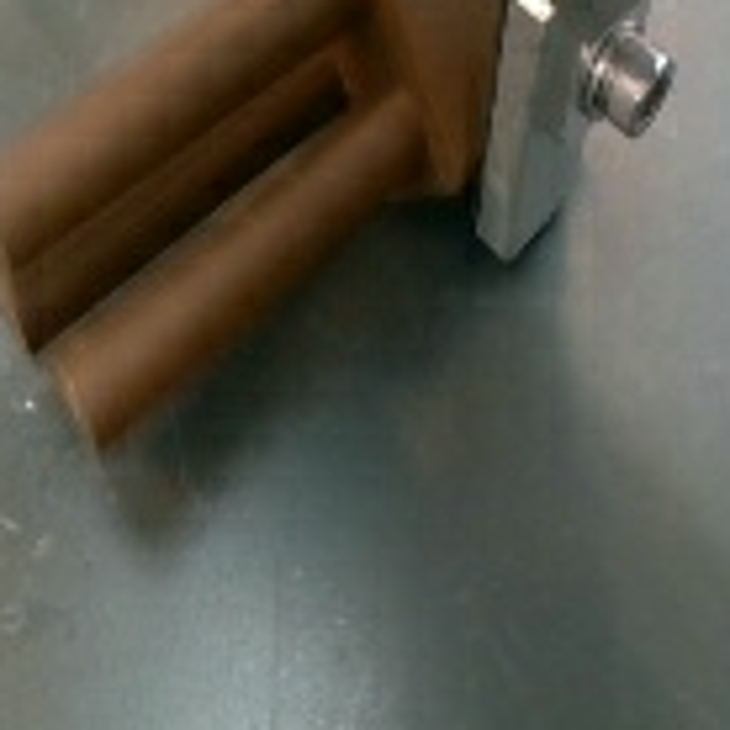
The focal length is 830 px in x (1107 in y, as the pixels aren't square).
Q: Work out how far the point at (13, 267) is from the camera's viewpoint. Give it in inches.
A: About 4.1 inches.
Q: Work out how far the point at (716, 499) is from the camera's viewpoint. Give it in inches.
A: About 5.0 inches.
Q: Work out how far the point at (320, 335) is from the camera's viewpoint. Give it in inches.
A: About 5.5 inches.
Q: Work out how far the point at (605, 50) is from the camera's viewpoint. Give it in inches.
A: About 4.3 inches.
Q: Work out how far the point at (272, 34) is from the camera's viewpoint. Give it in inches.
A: About 4.4 inches.
